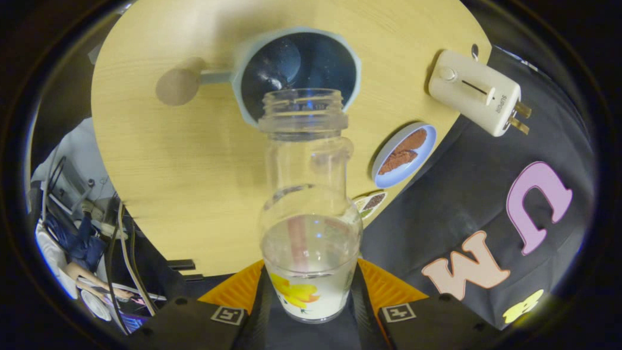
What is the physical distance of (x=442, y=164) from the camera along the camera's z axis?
651 mm

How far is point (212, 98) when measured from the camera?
0.186 metres

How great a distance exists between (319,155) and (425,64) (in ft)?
1.129

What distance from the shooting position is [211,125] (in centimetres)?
21.2

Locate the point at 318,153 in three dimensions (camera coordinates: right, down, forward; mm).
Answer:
(3, -11, 83)

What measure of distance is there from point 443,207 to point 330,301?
73.3cm

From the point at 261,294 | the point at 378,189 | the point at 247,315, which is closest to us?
the point at 247,315

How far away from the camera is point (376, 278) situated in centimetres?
10.3

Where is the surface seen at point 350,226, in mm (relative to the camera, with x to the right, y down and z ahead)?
(20, 31, 97)

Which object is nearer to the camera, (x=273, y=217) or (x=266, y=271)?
(x=273, y=217)

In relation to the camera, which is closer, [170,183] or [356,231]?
[356,231]

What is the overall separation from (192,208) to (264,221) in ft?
0.934

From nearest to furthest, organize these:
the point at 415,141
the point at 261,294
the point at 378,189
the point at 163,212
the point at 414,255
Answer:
the point at 261,294 < the point at 163,212 < the point at 415,141 < the point at 378,189 < the point at 414,255

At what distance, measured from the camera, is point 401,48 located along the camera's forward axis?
8.49 inches

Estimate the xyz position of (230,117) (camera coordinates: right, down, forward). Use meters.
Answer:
(-0.098, -0.081, 0.216)

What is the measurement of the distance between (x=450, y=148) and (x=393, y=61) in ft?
1.890

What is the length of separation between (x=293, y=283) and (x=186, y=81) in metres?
0.142

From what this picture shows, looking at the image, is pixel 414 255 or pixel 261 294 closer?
pixel 261 294

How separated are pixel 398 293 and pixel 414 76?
0.361 metres

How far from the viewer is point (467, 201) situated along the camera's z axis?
0.548 m

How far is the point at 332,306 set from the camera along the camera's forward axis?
0.113 metres

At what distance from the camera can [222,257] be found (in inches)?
19.81

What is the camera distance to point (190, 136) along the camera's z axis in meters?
0.210
